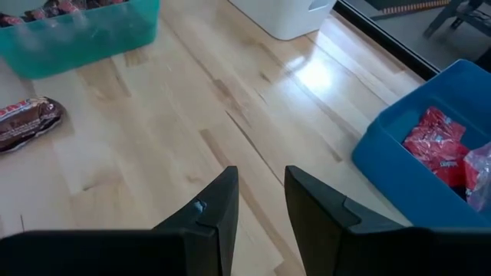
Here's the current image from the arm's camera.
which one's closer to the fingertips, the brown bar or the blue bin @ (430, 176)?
the blue bin
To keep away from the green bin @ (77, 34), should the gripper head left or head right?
right
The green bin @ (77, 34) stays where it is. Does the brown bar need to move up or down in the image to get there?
up
